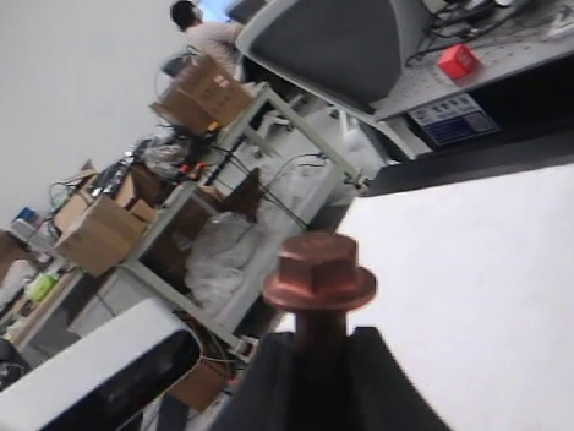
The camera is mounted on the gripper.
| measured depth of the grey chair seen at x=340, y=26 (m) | 1.321 |
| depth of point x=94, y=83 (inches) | 173.6 |
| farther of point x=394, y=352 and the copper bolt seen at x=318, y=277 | point x=394, y=352 |
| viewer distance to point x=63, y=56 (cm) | 434.0 |
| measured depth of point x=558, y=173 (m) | 0.596 |
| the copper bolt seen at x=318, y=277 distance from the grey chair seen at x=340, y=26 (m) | 1.299 |
